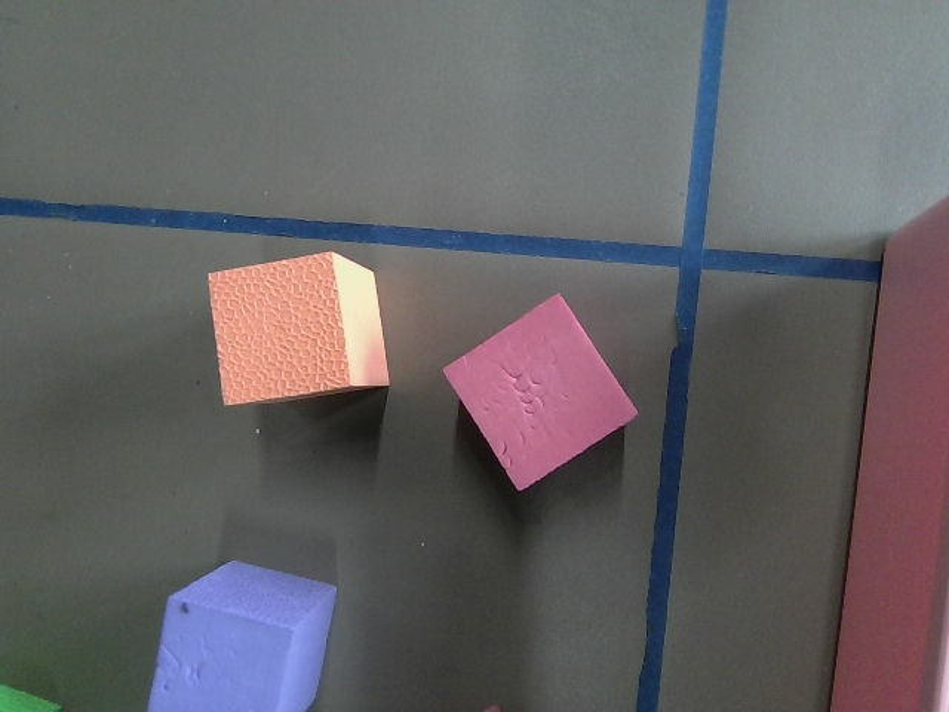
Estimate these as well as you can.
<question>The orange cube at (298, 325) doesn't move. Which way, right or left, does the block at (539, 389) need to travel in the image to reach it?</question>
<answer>left</answer>
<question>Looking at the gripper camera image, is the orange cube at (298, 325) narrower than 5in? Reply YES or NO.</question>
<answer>YES</answer>
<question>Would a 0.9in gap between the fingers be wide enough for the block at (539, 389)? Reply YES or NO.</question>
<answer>NO</answer>
